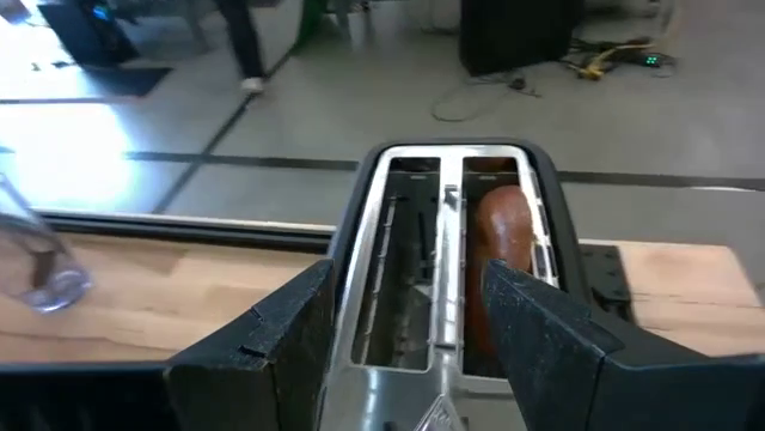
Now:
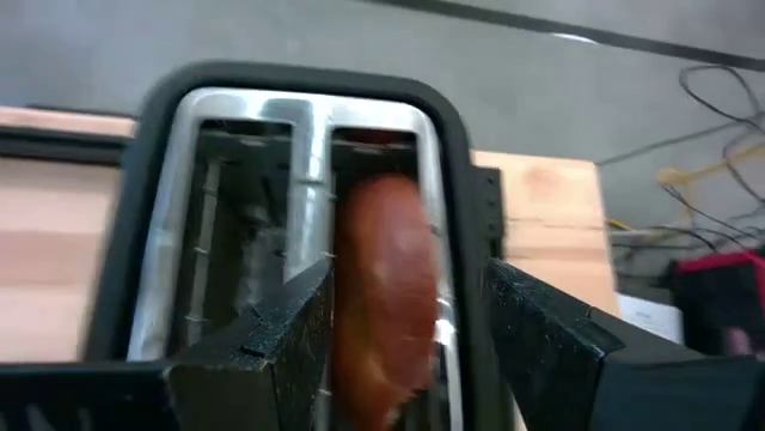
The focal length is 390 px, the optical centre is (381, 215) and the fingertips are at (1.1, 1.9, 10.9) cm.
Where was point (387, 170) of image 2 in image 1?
[501, 185]
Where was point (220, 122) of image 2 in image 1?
[401, 158]
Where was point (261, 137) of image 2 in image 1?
[422, 172]
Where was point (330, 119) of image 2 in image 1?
[463, 154]
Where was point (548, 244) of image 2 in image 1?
[688, 318]
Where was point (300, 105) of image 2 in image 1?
[446, 149]
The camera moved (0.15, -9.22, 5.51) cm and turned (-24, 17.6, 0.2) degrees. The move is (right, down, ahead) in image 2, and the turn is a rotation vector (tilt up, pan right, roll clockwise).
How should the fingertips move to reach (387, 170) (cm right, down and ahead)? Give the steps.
Same point in image 1: (501, 185)
Lens distortion: small
With the camera's turn undone = (501, 185) rotated by (24, -17.6, -0.2) degrees = (383, 9)
Shift in y = 9 - 170 = -161 px
Pixels from centre = 9 - 215 = -206 px
Depth = (focal length · move down - pixels from centre · move ahead) / shift = (390 · (-9.22) - (-206) · 5.51) / (-161) = (-3595.8 - (-1135.06)) / (-161) = -2460.74 / (-161) = 15.3 cm
Right of the camera = (x - centre x) · depth / focal length = (387 - 381) · 15.3 / 390 = 0.2 cm
Down from the camera = (y - centre y) · depth / focal length = (170 - 215) · 15.3 / 390 = -1.8 cm
Offset = (right, down, depth) - fingertips = (0.2, -1.8, 15.3) - (1.1, 1.9, 10.9) = (-0.9, -3.7, 4.4) cm
Between the fingers? no
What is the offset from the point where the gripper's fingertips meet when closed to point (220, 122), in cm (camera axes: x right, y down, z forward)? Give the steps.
Same point in image 1: (401, 158)
Lens distortion: small
With the camera's turn undone = (401, 158) rotated by (24, -17.6, -0.2) degrees = (269, -39)
Shift in y = -39 - 122 = -161 px
Pixels from centre = -39 - 215 = -254 px
Depth = (focal length · move down - pixels from centre · move ahead) / shift = (390 · (-9.22) - (-254) · 5.51) / (-161) = (-3595.8 - (-1399.54)) / (-161) = -2196.26 / (-161) = 13.6 cm
Right of the camera = (x - centre x) · depth / focal length = (220 - 381) · 13.6 / 390 = -5.6 cm
Down from the camera = (y - centre y) · depth / focal length = (122 - 215) · 13.6 / 390 = -3.2 cm
Offset = (right, down, depth) - fingertips = (-5.6, -3.2, 13.6) - (1.1, 1.9, 10.9) = (-6.7, -5.1, 2.7) cm
Between the fingers? no
